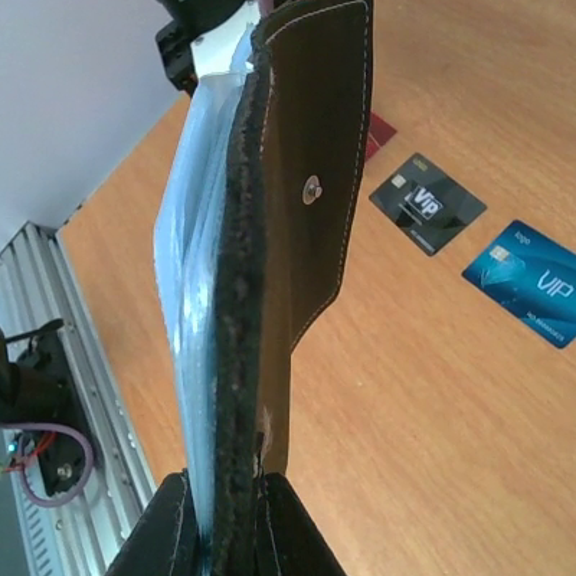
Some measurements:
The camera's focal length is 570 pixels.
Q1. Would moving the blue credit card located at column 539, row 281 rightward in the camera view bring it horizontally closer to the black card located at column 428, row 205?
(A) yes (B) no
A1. B

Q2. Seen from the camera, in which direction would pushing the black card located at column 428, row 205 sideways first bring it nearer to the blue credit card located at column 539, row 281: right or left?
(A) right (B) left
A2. A

